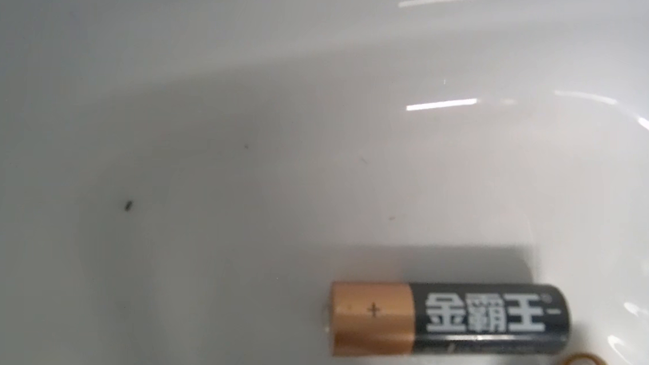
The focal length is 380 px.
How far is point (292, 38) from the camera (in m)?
0.07
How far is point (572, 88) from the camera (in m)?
0.07
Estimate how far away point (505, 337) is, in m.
0.07
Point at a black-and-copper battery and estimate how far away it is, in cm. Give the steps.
Location: (385, 317)
Endpoints: (330, 319), (569, 319)
Span in pixels = 569 − 330 = 239 px
True span ≈ 4.8 cm
Depth = focal length × true span ÷ span in pixels = 380 × 4.8 ÷ 239 = 7.6 cm
